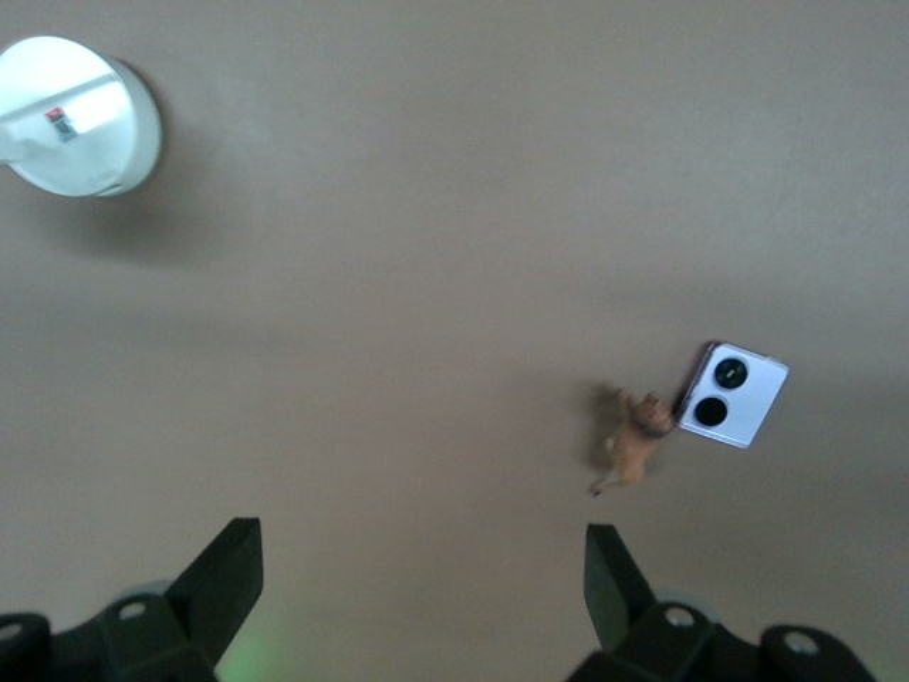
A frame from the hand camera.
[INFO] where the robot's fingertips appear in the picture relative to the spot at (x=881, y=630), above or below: Above.
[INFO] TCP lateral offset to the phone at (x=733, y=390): Right: 260 mm.
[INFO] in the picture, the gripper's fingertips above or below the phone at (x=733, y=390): Below.
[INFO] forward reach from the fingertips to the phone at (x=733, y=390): 337 mm.
